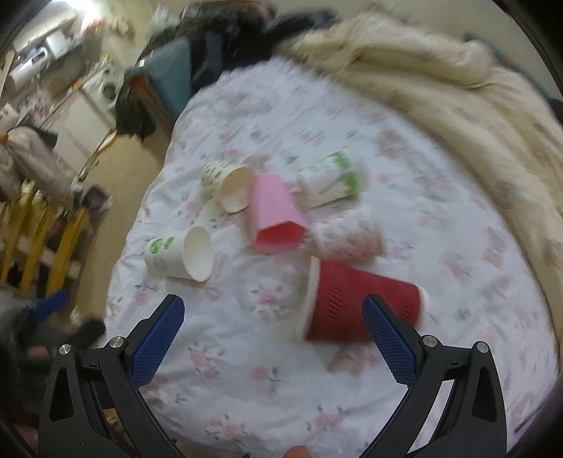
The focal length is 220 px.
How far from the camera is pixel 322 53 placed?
44.6 centimetres

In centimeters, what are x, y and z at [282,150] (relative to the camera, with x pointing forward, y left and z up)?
(36.3, -1.7, 14.8)

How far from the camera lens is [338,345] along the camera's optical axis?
0.691 feet

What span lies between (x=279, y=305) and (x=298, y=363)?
0.242 feet

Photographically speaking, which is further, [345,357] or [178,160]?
[178,160]

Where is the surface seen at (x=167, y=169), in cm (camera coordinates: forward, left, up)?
(36.0, 19.8, 12.1)

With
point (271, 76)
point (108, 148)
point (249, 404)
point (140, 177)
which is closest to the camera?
point (249, 404)

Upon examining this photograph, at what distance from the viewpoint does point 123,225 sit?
1.067 m

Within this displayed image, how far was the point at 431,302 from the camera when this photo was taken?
20.5 cm

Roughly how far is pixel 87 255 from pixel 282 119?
58.82 inches

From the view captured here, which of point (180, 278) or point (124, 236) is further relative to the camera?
point (124, 236)

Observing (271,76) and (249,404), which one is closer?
(249,404)

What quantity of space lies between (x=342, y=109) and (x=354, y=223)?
32.4 centimetres

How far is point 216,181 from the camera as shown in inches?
11.08

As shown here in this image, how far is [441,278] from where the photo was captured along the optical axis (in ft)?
0.696

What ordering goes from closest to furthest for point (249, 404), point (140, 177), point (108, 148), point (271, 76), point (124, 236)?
point (249, 404)
point (271, 76)
point (124, 236)
point (140, 177)
point (108, 148)

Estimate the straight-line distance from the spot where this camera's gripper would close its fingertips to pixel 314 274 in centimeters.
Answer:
5.9

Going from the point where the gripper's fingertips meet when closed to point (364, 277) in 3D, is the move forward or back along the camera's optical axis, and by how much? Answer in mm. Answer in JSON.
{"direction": "forward", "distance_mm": 54}

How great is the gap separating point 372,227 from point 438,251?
0.422 ft

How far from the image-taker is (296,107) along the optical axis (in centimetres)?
41.6

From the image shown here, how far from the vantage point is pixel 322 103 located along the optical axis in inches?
16.29

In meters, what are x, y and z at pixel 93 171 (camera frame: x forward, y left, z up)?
(1.588, 1.854, 0.653)

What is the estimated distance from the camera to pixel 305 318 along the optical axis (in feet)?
0.548

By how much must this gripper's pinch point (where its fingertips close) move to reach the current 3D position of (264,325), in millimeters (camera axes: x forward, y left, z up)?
(111, 11, -70)

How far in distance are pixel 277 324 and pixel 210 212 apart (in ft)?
0.637

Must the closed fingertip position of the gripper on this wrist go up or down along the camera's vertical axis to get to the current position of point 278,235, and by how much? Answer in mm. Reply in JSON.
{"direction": "up", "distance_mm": 35}

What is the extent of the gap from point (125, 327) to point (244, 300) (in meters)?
0.187
